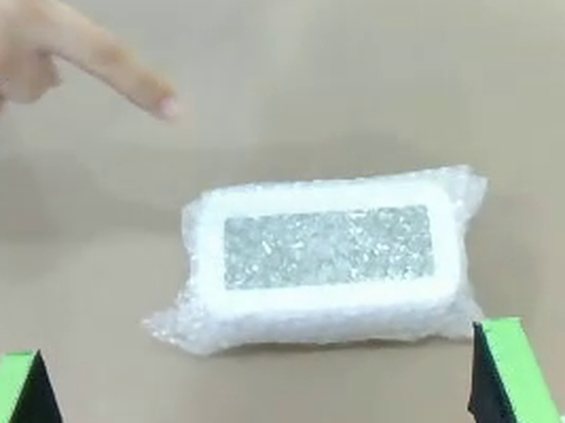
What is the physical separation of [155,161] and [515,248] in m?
0.234

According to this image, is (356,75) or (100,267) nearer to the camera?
(100,267)

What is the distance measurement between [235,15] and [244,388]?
0.264 m

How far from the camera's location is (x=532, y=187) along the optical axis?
0.462 m

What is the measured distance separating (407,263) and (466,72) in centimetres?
17.1

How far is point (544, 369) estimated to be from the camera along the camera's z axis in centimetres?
41.6

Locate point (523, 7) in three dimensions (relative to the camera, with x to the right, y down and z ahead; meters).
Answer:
(0.173, -0.143, 0.517)

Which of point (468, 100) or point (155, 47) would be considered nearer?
point (468, 100)

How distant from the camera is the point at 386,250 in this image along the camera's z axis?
0.397 metres

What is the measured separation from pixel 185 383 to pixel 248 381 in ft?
0.121

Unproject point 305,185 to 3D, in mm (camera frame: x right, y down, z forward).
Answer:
(13, -14, 418)

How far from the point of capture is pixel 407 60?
20.03 inches

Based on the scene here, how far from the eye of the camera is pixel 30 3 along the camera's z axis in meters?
0.309

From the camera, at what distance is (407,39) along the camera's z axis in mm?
515

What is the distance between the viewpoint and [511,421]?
121 millimetres

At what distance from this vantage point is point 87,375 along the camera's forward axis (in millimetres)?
443

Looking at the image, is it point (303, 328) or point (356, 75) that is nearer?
point (303, 328)

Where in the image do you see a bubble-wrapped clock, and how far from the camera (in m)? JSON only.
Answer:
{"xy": [320, 259], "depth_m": 0.398}
